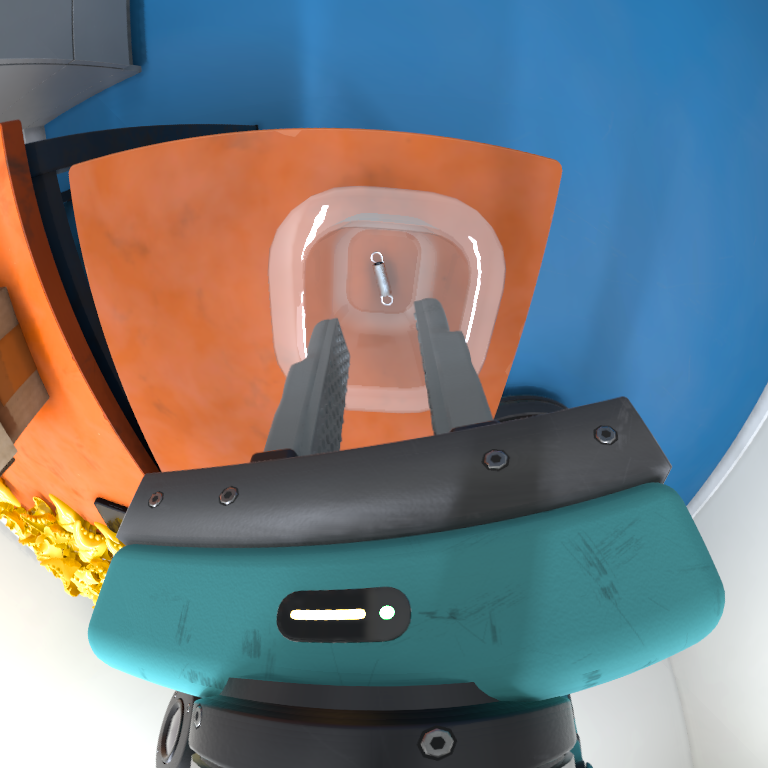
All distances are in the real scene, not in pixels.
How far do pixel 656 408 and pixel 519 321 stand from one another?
1.444 m

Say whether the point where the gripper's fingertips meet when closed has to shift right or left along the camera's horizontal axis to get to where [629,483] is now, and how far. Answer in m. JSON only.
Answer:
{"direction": "right", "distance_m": 0.041}

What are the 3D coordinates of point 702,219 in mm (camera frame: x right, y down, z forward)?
(980, -506, 753)

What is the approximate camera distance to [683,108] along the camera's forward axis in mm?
562

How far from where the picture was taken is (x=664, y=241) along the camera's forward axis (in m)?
0.816

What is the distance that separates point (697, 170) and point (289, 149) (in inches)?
47.06

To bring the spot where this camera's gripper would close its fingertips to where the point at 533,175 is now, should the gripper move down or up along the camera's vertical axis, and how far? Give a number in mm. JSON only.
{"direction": "up", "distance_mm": 88}

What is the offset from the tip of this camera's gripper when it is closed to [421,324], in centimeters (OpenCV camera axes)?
(1.4, 0.2, -2.4)

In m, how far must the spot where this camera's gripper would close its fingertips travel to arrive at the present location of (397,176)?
0.085

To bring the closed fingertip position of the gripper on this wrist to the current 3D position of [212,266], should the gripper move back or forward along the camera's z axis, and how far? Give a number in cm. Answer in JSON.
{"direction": "forward", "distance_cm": 4.2}

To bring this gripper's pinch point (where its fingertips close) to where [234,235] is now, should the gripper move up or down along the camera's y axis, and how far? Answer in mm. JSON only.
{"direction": "up", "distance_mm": 60}

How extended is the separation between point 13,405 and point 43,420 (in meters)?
0.086

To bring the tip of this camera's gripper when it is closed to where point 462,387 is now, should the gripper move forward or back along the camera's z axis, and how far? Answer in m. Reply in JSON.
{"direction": "back", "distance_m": 0.057}

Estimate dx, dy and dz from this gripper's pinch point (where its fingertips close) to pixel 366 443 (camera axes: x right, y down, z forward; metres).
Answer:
(-0.012, 0.068, 0.132)

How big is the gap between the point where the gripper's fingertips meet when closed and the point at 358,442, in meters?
0.149

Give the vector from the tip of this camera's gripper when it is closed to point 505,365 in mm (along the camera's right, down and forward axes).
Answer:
(83, 10, 88)

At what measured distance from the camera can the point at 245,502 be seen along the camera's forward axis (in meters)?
0.064

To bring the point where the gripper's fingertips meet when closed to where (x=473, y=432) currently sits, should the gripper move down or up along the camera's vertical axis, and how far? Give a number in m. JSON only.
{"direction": "down", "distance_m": 0.031}

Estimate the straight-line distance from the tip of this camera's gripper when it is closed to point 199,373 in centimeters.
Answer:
15.8

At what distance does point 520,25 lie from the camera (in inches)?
20.09
